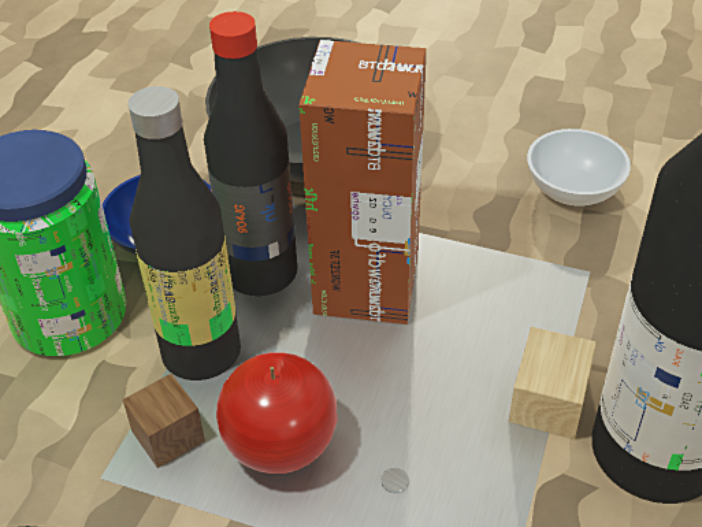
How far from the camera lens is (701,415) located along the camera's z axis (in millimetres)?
598

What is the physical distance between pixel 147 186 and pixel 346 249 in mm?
163

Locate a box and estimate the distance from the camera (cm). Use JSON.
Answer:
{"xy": [363, 177], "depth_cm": 68.0}

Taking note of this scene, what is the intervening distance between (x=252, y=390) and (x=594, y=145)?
0.415m

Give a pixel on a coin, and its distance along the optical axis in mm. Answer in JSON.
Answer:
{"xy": [394, 479], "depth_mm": 682}

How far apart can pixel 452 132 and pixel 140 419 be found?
42.3 cm

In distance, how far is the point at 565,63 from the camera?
102.0 cm

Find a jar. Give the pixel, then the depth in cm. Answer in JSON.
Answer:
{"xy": [44, 241], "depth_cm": 67.7}

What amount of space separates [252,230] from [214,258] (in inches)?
3.31

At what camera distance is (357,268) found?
744 mm

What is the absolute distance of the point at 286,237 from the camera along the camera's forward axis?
2.548ft

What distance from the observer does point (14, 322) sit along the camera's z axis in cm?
74.3

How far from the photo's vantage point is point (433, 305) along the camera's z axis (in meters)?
0.794

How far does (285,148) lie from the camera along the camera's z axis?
72.5 centimetres

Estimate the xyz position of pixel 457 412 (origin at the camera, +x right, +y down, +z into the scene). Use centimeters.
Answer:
(7.6, 10.6, 72.2)

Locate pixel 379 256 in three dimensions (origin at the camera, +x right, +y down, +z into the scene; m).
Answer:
(0.021, -0.005, 0.732)

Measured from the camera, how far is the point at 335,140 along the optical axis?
0.661 meters
